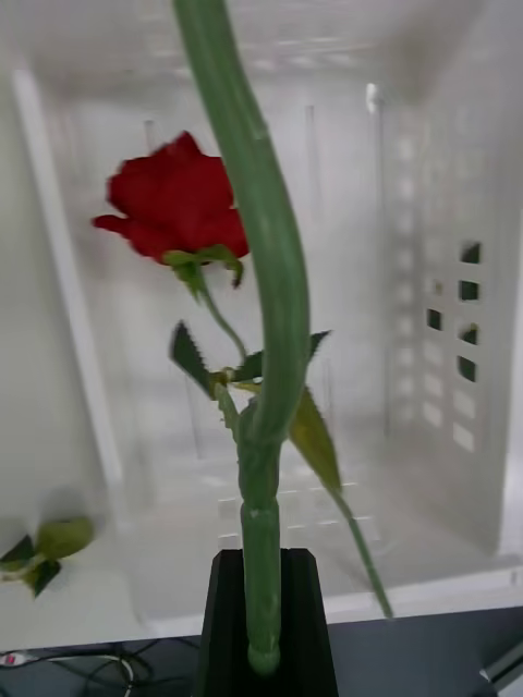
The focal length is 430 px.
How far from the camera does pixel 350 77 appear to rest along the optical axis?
283 mm

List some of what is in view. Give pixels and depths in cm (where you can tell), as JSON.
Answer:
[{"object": "red flower", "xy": [174, 207], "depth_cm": 23.4}, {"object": "sprig", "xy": [45, 542], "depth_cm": 36.3}, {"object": "thick green stem", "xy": [282, 272]}]

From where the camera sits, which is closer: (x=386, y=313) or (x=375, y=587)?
(x=375, y=587)

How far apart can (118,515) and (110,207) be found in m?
0.227

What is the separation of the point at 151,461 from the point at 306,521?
132 mm

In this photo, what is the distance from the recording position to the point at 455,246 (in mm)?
278

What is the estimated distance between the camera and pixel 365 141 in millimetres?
295

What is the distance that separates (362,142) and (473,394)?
0.615ft

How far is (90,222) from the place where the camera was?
295 millimetres

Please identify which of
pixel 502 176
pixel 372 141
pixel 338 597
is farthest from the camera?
pixel 372 141

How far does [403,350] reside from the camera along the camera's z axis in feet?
1.112

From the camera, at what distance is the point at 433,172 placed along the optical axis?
0.949 feet

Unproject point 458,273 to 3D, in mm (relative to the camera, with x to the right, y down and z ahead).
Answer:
(133, -50, 280)

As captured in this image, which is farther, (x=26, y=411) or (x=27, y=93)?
(x=26, y=411)

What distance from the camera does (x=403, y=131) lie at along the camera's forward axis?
0.295 m

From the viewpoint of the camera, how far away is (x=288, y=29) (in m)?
0.252

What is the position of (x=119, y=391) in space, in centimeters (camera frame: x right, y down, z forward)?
(-10.4, 3.2, 32.7)

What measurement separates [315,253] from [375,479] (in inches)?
7.35
